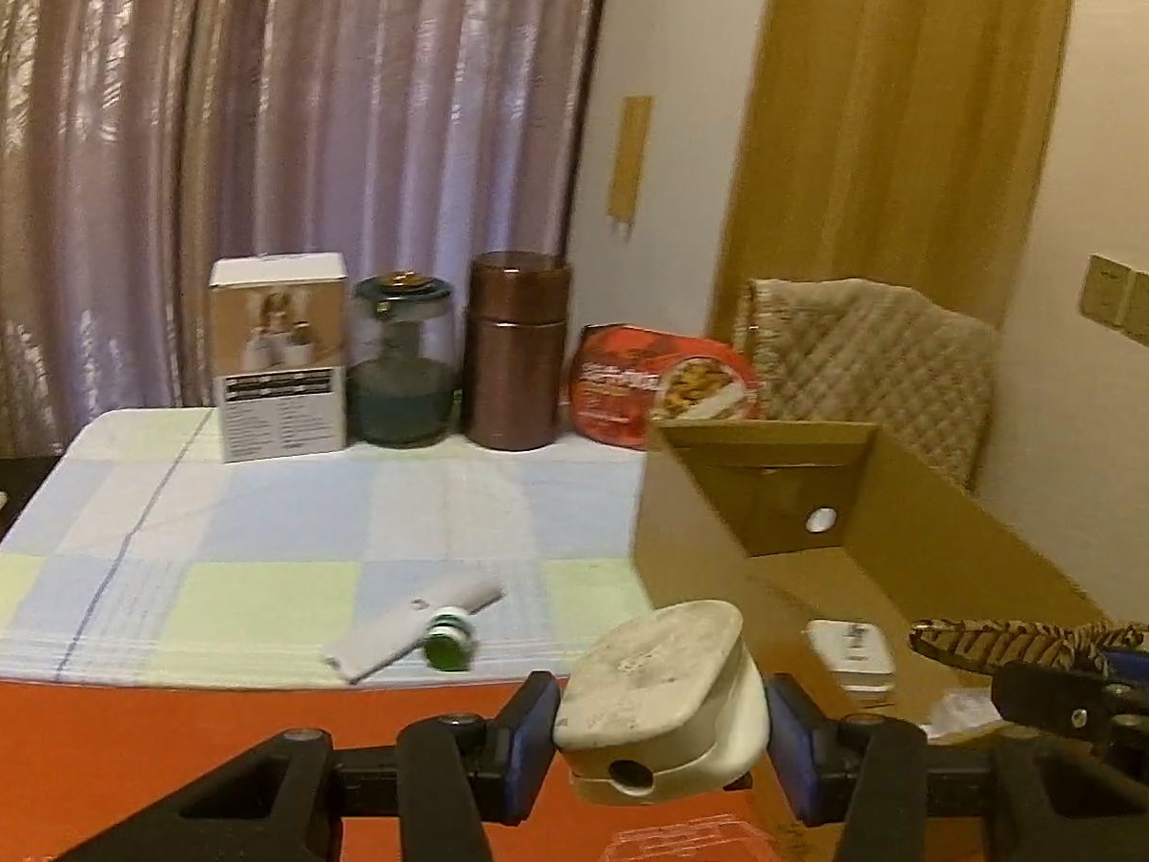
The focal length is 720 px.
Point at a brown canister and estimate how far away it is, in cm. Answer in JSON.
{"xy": [521, 293], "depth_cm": 66.0}
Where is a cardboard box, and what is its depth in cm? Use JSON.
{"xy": [277, 311], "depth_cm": 56.6}
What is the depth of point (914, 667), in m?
0.52
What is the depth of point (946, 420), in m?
0.97
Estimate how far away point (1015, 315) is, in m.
0.99
